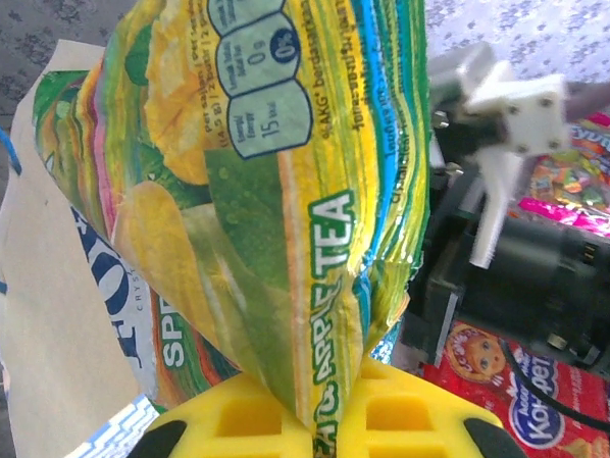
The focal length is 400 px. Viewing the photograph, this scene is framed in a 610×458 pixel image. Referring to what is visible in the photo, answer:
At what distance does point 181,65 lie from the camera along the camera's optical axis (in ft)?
0.211

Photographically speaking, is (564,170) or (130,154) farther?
(564,170)

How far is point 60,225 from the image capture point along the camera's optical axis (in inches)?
11.23

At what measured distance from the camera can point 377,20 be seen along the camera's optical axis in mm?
55

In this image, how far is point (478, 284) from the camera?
0.171 m

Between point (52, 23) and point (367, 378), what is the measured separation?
1.889ft

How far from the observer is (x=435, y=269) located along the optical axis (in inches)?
6.33

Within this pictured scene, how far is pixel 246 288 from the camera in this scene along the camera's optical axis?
2.51 inches

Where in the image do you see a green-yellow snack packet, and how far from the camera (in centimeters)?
(281, 187), 5.8 centimeters

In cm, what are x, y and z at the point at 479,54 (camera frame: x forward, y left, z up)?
(14.3, -6.4, 6.3)

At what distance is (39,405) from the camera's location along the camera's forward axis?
0.194 meters

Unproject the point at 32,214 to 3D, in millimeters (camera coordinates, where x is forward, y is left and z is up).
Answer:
(255, 172, 9)

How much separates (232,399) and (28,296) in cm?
22.1

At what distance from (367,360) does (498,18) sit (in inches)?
24.85

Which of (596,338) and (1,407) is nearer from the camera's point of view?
(596,338)

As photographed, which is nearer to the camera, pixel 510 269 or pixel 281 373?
pixel 281 373

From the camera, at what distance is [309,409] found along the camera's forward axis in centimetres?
6.5

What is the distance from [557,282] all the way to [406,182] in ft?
0.433
